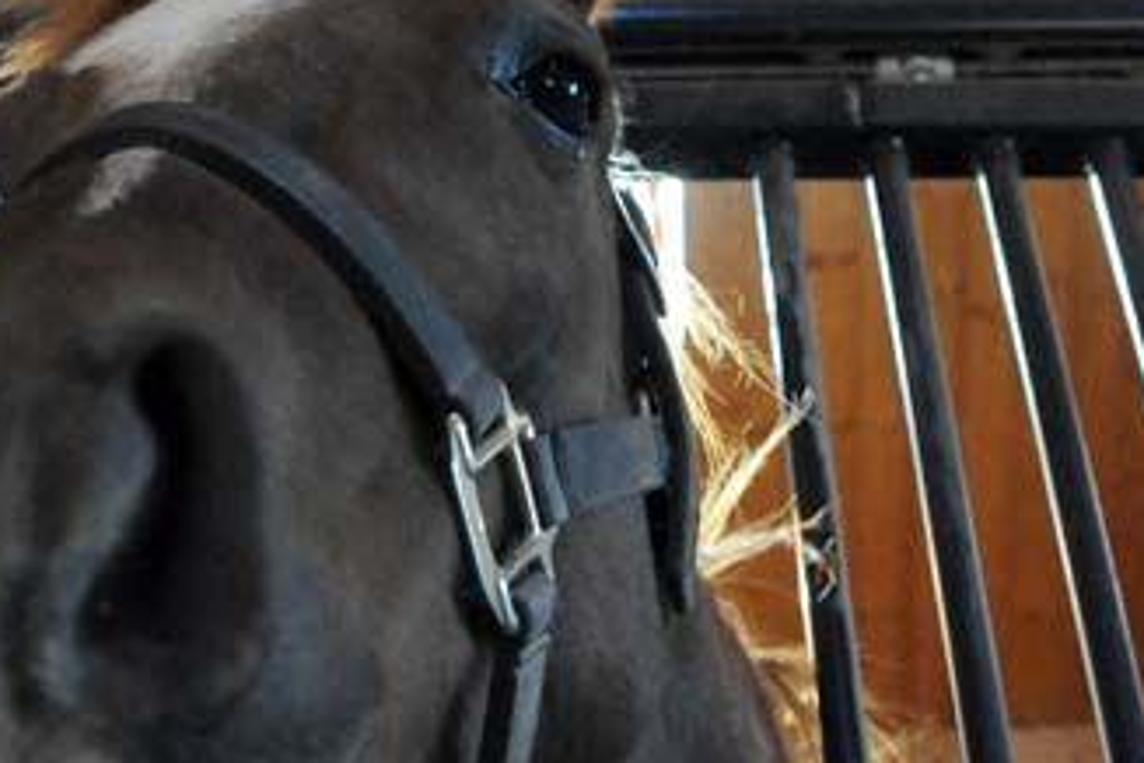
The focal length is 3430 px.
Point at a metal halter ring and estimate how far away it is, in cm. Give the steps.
Position in the image: (519, 509)
Edge pixels: (505, 397), (516, 638)
Span in the image = √((516 − 505)² + (638 − 397)²) = 241 px
Real span ≈ 6.9 cm
Distance from the camera = focal length × real span / span in the image = 3430 × 6.9 / 241 = 98.2 cm
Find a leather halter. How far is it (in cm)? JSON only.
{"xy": [477, 467], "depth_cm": 96.0}
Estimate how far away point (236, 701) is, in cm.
84.1
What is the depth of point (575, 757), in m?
1.054
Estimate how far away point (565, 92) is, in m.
1.070
